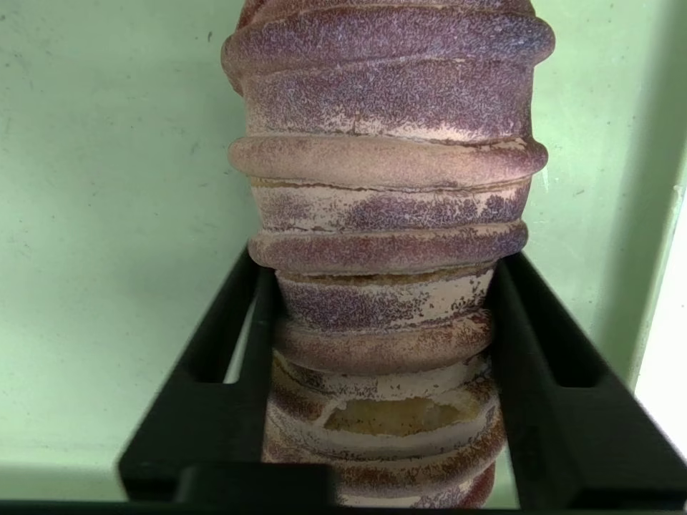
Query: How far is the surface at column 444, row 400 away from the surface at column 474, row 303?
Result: 2.2 centimetres
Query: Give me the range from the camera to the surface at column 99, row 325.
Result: 14.1 centimetres
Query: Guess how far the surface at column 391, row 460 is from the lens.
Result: 10.0 centimetres
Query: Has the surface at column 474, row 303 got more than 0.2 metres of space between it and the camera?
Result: no
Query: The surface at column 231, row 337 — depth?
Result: 9.7 centimetres
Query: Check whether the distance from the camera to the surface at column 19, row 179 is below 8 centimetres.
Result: no
